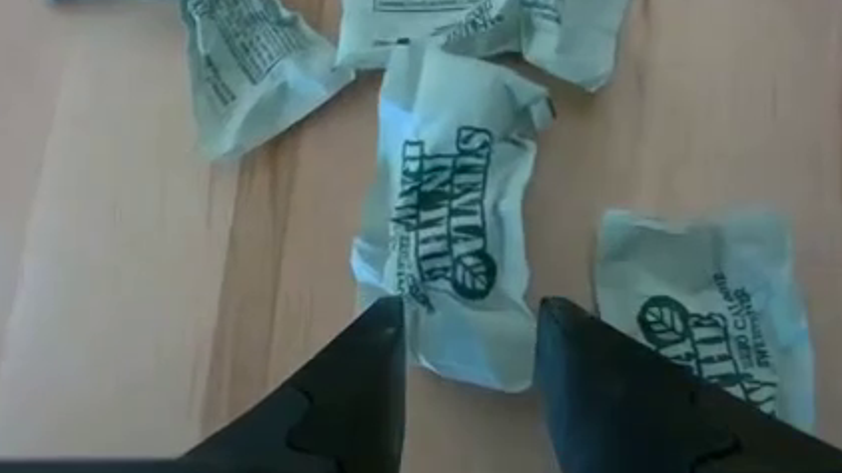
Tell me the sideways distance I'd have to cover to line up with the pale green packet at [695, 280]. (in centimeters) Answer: right by 3.4
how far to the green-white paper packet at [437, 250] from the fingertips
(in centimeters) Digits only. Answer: 1.5
